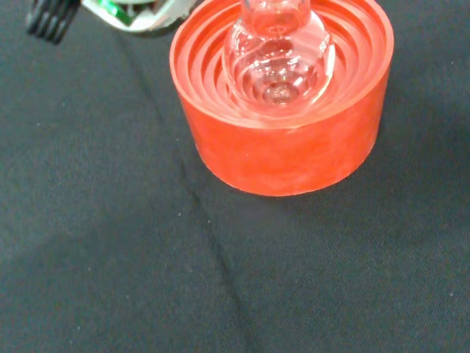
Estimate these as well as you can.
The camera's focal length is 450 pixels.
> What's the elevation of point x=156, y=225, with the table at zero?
Around 0.0 cm
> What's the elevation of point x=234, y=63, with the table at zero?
Around 4.7 cm
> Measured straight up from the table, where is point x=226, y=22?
Around 4.3 cm
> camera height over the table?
Around 17.6 cm
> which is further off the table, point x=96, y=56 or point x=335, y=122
Point x=335, y=122
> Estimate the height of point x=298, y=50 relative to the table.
Around 5.1 cm
